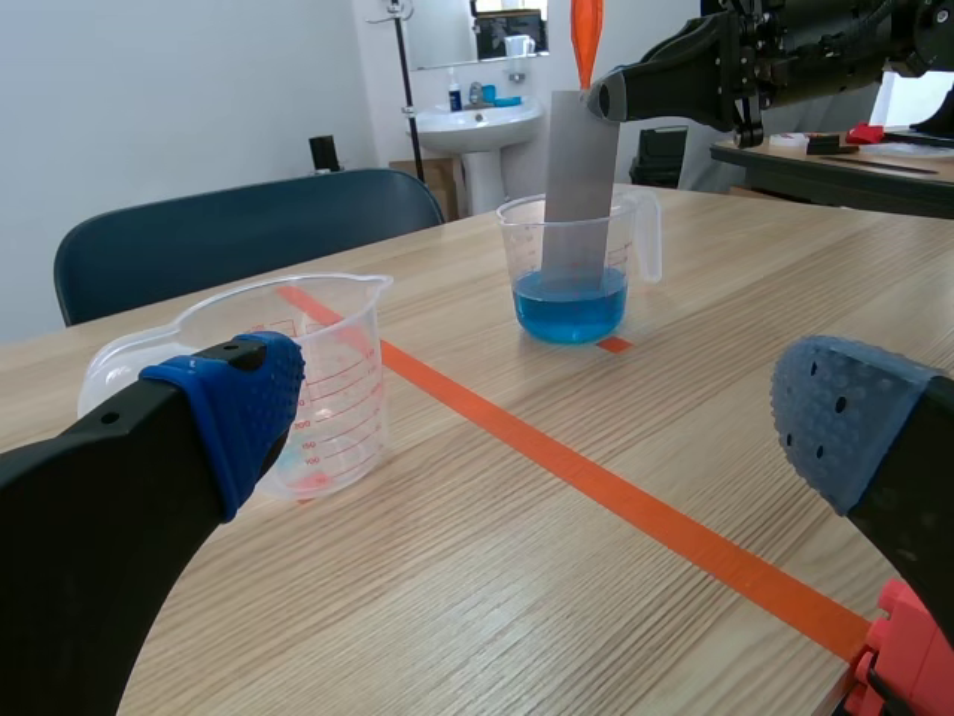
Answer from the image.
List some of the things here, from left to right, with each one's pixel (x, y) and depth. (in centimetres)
- dark blue chair: [117, 261]; 61.2 cm
- clear plastic measuring cup: [339, 433]; 26.1 cm
- cardboard box: [438, 173]; 263.5 cm
- soap bottle: [455, 100]; 255.0 cm
- white pedestal sink: [479, 136]; 232.7 cm
- blue liquid: [565, 312]; 38.0 cm
- clear plastic measuring cup: [570, 281]; 36.9 cm

